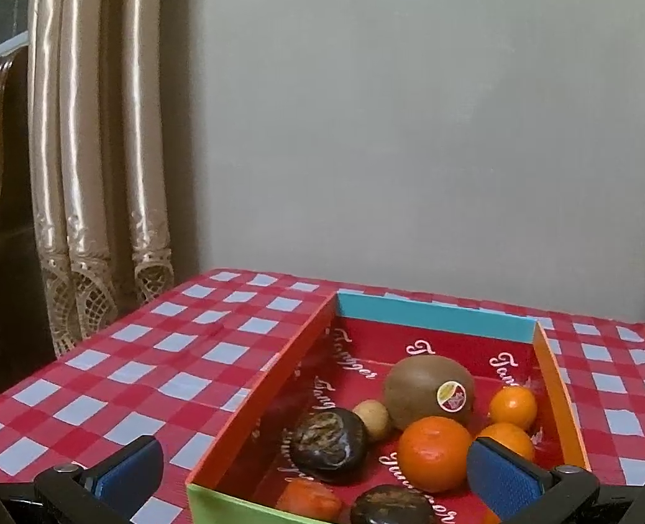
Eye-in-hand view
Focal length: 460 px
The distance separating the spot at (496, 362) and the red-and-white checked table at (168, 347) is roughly 0.285 metres.
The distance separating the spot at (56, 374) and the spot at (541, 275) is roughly 0.554 metres.
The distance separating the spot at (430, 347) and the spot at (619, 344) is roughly 0.239 metres.
